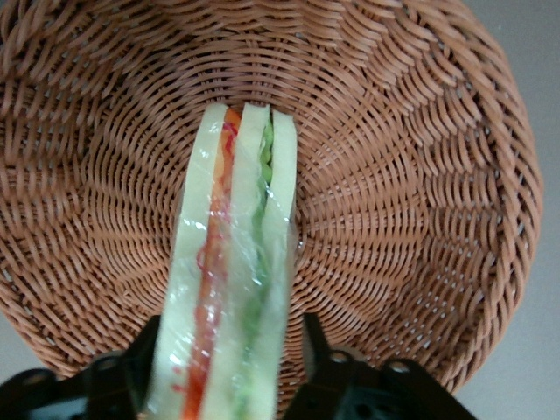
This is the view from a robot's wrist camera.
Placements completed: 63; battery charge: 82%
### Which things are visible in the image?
The image shows a wrapped sandwich, a woven basket, a grey surface and two black gripper fingers.

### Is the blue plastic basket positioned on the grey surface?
The basket is brown and woven, rather than blue plastic.

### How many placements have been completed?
A total of 63 placements have been completed.

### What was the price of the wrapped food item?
The photo cannot show its price.

### Identify whichever of the sandwich at (x=232, y=262) and the woven basket at (x=411, y=192) lies farther from the camera.
the woven basket

